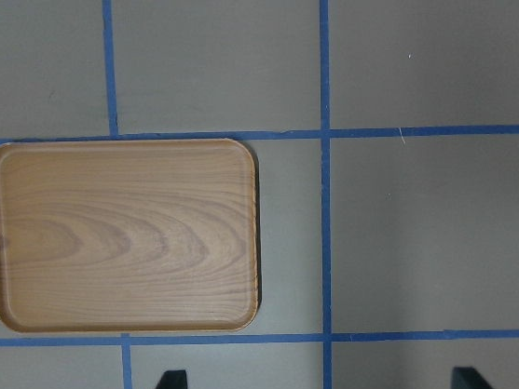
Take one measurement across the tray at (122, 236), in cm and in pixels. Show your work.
True span ~ 22.4 cm
Opposite edges: (121, 142), (124, 331)
Apparent span = sqrt((124 - 121)**2 + (331 - 142)**2) = 189 px
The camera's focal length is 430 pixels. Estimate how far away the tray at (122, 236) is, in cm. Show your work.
Distance from the camera = focal length * true span / apparent span = 430 * 22.4 / 189 = 51.0 cm
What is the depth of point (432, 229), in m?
0.51
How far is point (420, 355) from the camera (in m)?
0.52
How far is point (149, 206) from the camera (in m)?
0.50
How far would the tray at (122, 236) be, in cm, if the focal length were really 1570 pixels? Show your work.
Distance from the camera = focal length * true span / apparent span = 1570 * 22.4 / 189 = 186.1 cm
